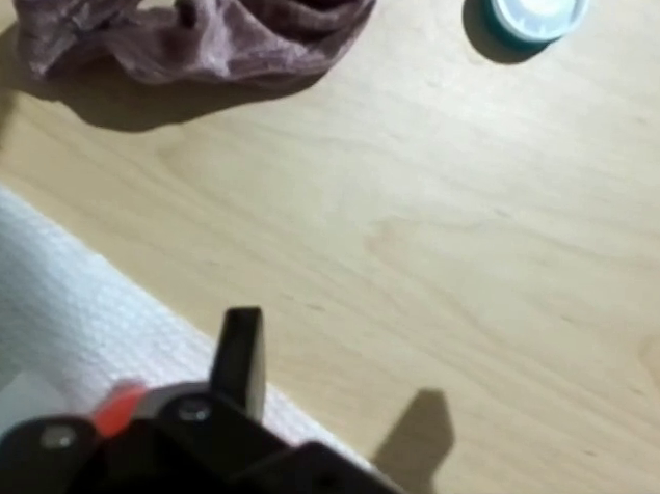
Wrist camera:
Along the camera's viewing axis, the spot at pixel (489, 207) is 246mm out.
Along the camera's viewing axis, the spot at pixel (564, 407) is 248mm out.
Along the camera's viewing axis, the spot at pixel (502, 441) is 245mm out.
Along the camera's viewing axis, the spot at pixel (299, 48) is 223mm out.
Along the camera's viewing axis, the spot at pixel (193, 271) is 233mm out.
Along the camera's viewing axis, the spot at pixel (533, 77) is 249mm out.
